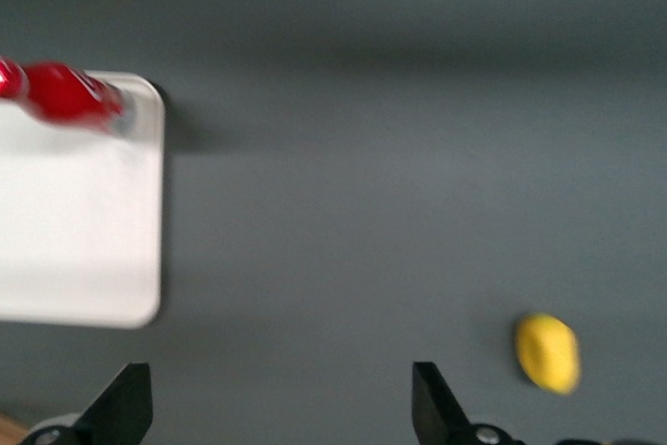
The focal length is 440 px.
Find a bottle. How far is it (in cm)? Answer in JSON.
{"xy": [54, 92], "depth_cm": 34.1}
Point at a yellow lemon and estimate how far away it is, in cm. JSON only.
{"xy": [547, 355], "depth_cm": 46.2}
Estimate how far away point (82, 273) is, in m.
0.488
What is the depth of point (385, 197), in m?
0.493
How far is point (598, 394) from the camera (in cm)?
52.5
